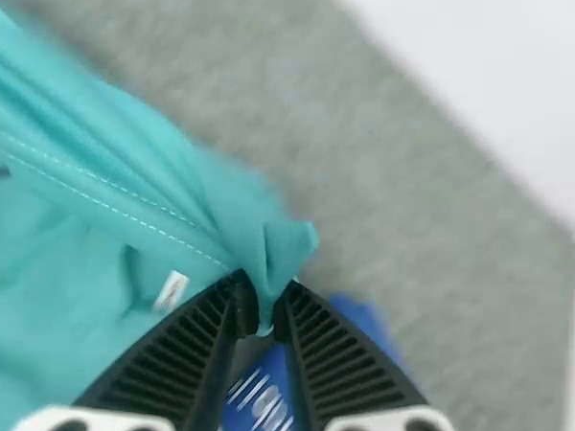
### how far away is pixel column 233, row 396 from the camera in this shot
Somewhere near 226 mm.

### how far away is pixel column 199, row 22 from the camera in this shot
Somewhere near 276 mm.

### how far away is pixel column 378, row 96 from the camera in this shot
Somewhere near 358 mm.

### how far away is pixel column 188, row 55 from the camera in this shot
Somewhere near 267 mm.

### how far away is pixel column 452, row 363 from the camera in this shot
Somewhere near 350 mm.

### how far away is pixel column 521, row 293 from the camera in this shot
Somewhere near 422 mm.

